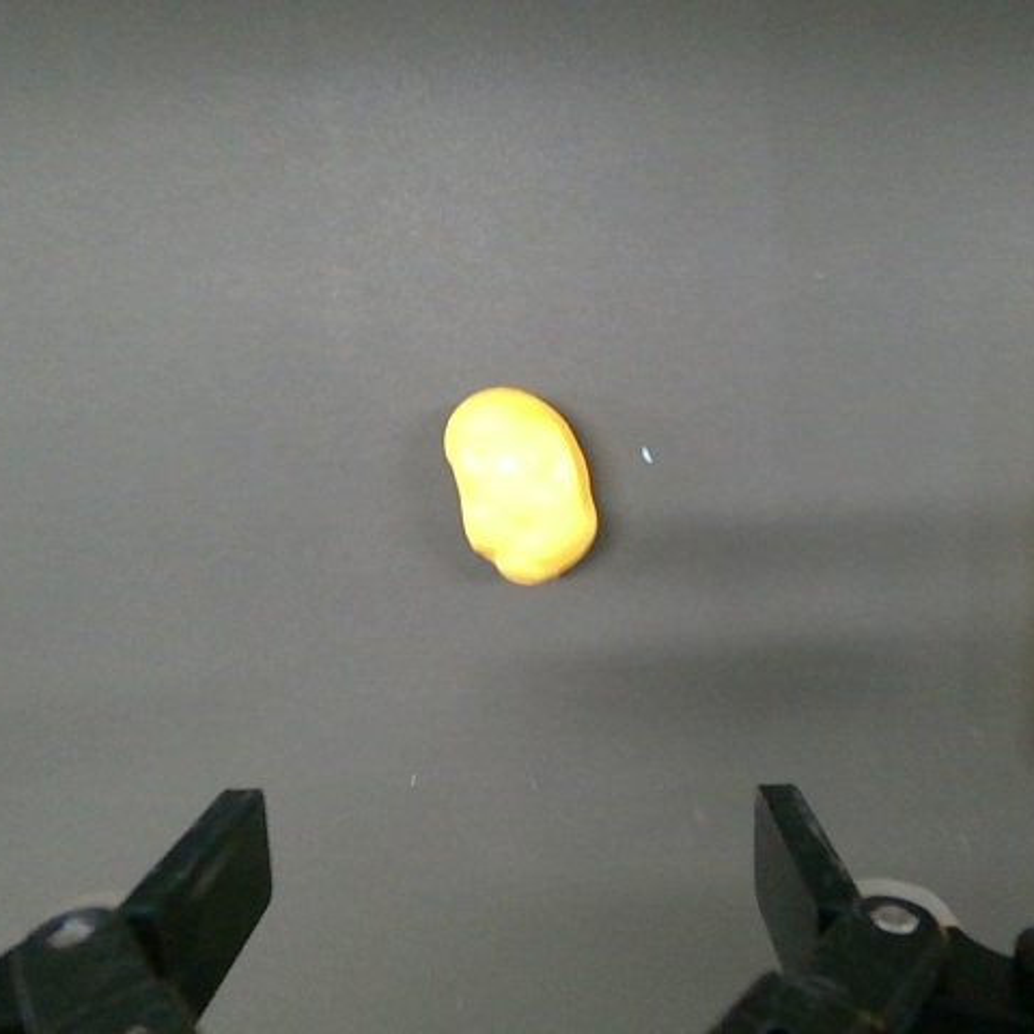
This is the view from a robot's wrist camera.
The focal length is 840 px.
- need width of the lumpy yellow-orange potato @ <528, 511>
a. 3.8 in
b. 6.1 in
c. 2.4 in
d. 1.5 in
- c
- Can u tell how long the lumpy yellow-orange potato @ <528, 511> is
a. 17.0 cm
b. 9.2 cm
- b
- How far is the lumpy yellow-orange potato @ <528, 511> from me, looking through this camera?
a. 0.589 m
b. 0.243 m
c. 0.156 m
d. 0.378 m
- d
